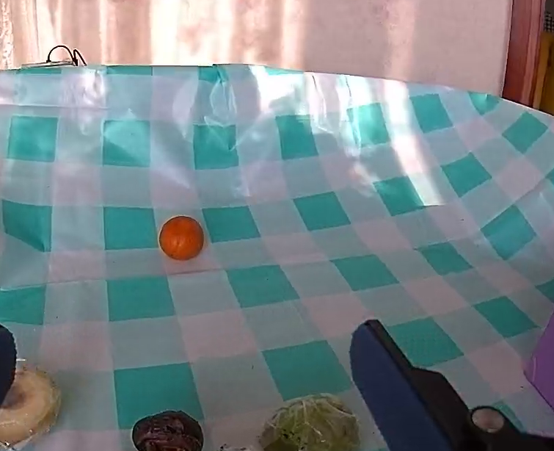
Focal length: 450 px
Give the depth of the pale wrapped round near <27, 406> relative to the camera.
=> Roughly 0.223m from the viewpoint.
Which is the more faraway one, pixel <23, 170> or the teal checked tablecloth near <156, 163>?
=> The teal checked tablecloth near <156, 163> is the more distant one.
Depth reading at pixel <302, 263>?
=> 0.460m.
Tell me how far into the scene pixel <99, 199> sits, measured from the camera.
=> 0.467m, roughly.
How far away from the viewer does pixel <51, 114> sit?
=> Approximately 0.466m.
Estimate how far from the lens pixel <200, 17> is.
=> Close to 1.047m.
How far into the scene is pixel <299, 120>, counting from the camera?
=> About 0.580m from the camera.
Find the depth of pixel <465, 185>.
=> Roughly 0.580m.
